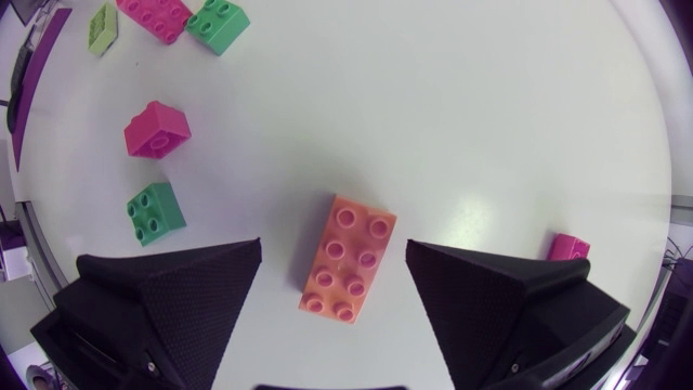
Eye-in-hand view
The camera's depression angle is 86 deg.
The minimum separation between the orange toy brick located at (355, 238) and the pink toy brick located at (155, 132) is 4 inches.
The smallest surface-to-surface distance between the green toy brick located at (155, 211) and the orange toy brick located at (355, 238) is 3 inches.
